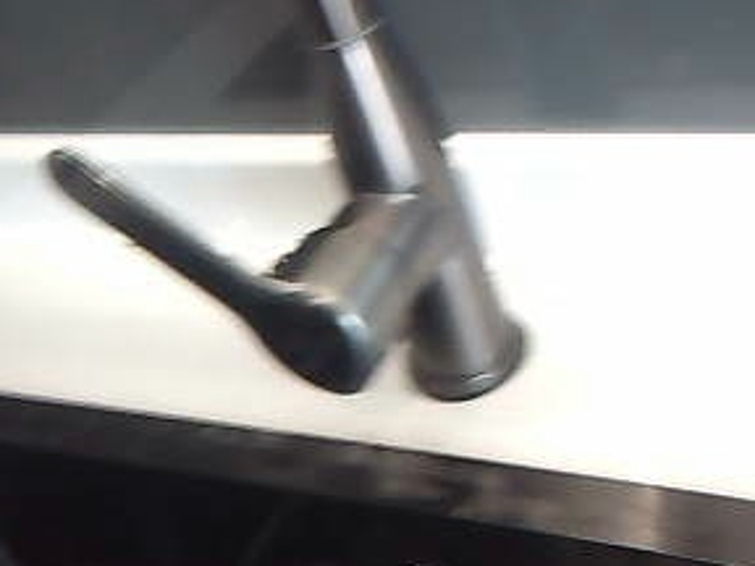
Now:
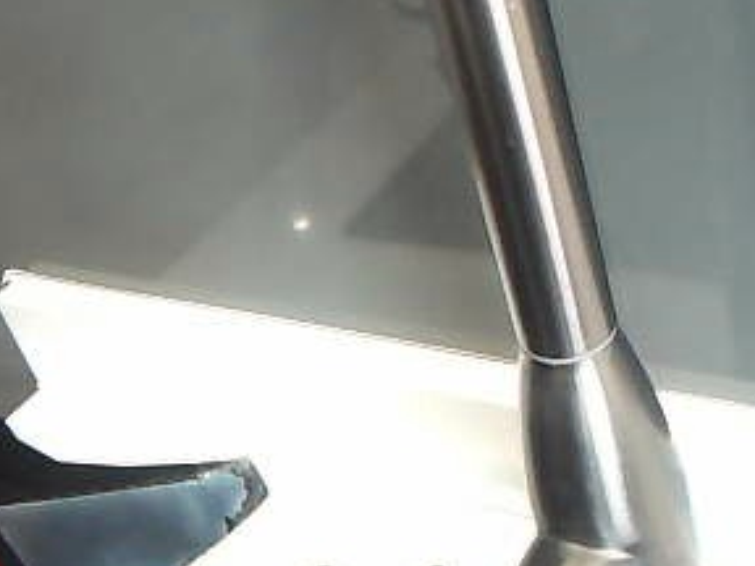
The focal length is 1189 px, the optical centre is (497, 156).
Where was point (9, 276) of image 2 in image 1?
out of view
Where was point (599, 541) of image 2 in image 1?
[385, 185]
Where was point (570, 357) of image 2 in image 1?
[345, 38]
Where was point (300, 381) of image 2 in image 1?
[178, 178]
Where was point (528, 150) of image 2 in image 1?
out of view
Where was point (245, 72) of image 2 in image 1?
out of view
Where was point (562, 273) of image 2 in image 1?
out of view
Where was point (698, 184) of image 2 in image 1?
out of view
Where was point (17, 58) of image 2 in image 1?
out of view
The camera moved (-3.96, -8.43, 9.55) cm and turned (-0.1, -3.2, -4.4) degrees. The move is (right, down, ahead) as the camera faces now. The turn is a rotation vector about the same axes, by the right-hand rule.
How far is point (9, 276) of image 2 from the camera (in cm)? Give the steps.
In image 1: out of view, so can't triangulate
Depth ≈ 53.7 cm
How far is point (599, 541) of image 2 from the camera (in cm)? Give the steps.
In image 1: (385, 185)
Lens distortion: small
Corrected for the turn = (385, 185) rotated by (0.1, 3.2, 4.4) degrees = (450, 177)
Shift in y = 177 − 541 = -364 px
Pixels from centre = 177 − 156 = 21 px
Depth = (focal length × move down − pixels from centre × move ahead) / shift = (1189 × (-8.43) − 21 × 9.55) / (-364) = (-10023.27 − 200.55) / (-364) = -10223.82 / (-364) = 28.1 cm
